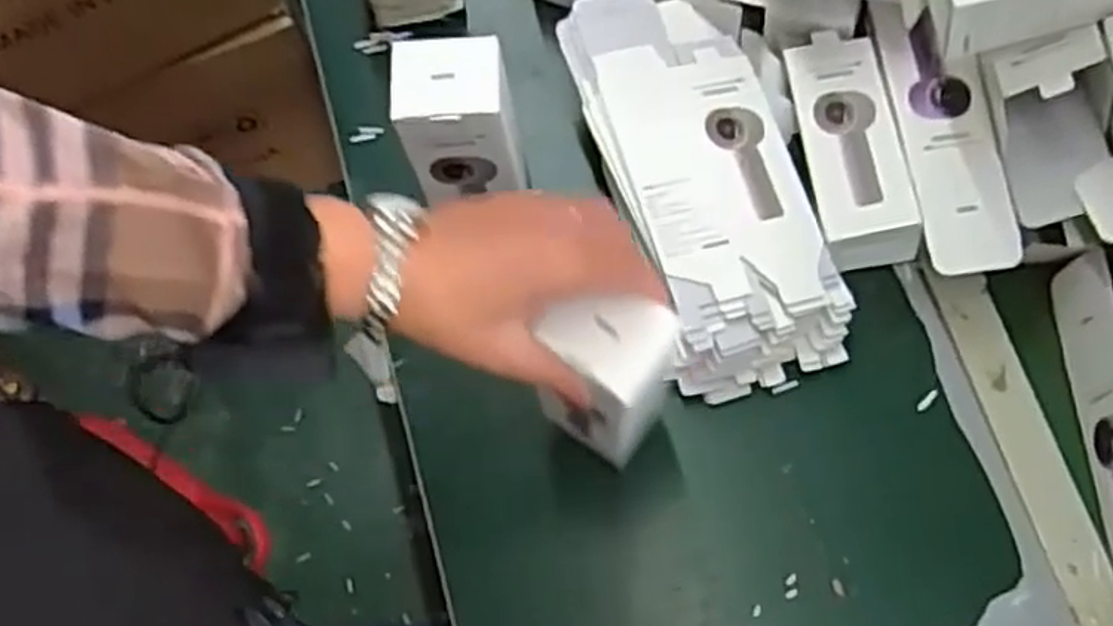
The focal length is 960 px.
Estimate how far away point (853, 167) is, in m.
0.691
